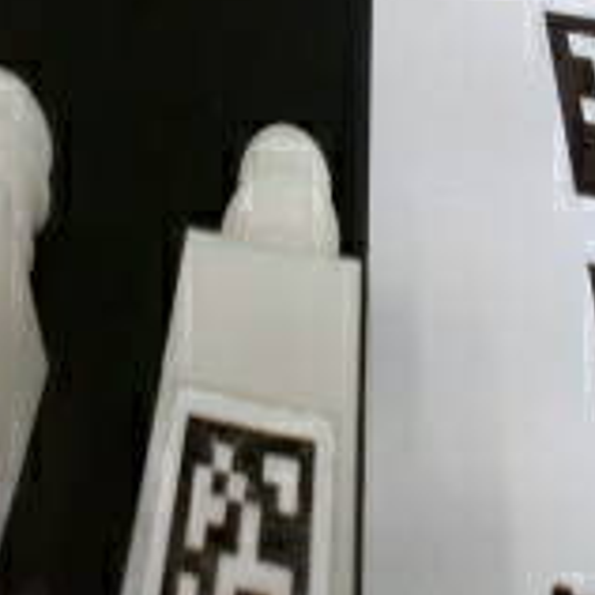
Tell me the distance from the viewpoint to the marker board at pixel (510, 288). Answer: roughly 14.6 centimetres
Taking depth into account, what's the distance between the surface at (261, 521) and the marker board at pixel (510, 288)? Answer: roughly 8.6 centimetres
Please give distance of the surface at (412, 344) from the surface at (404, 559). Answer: roughly 3.1 centimetres
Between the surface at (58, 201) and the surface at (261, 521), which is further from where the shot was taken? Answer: the surface at (58, 201)
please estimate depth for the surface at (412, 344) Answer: roughly 13.7 centimetres
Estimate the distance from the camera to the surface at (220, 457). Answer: roughly 8.8 centimetres
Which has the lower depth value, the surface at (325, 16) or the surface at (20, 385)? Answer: the surface at (20, 385)
